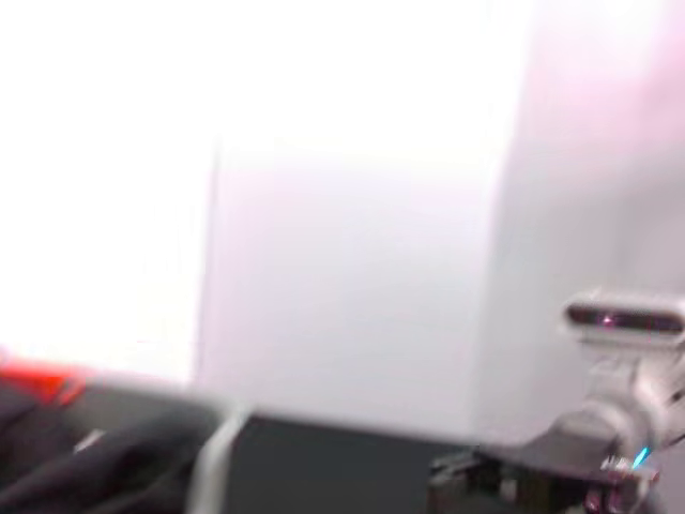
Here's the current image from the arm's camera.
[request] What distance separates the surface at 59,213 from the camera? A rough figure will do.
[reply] Estimated at 25 in.
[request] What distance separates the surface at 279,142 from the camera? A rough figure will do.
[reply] Estimated at 33 in.
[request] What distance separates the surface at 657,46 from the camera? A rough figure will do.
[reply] Estimated at 33 in.
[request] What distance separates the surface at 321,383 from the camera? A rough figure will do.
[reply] Estimated at 35 in.
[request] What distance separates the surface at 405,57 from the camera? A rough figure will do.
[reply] Estimated at 33 in.
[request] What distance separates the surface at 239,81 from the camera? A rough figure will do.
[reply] Estimated at 33 in.
